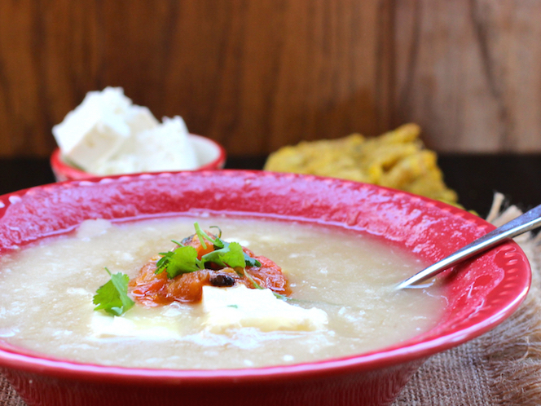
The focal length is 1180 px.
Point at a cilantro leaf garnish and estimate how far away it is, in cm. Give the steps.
Location: (213, 257)
Opposite edges: (156, 262), (257, 259)
Apparent size = √((257 − 156)² + (262 − 259)²) = 101 px
True size ≈ 3.6 cm
Distance from the camera = focal length × true size ÷ apparent size = 1180 × 3.6 ÷ 101 = 42.1 cm
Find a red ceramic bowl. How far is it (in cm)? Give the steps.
Location: (199, 145)
Opposite edges: (54, 171), (225, 152)
Apparent size = √((225 − 54)² + (171 − 152)²) = 172 px
True size ≈ 9.1 cm
Distance from the camera = focal length × true size ÷ apparent size = 1180 × 9.1 ÷ 172 = 62.4 cm
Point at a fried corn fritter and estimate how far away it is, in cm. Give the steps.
Location: (370, 161)
Opposite edges: (272, 153), (440, 169)
Apparent size = √((440 − 272)² + (169 − 153)²) = 169 px
True size ≈ 9.2 cm
Distance from the camera = focal length × true size ÷ apparent size = 1180 × 9.2 ÷ 169 = 64.2 cm
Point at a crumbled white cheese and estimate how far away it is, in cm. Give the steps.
Location: (123, 138)
Opposite edges: (54, 126), (195, 152)
Apparent size = √((195 − 54)² + (152 − 126)²) = 143 px
True size ≈ 7.3 cm
Distance from the camera = focal length × true size ÷ apparent size = 1180 × 7.3 ÷ 143 = 60.2 cm
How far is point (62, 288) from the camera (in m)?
0.43
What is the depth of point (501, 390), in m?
0.42
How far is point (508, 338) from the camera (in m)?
0.45
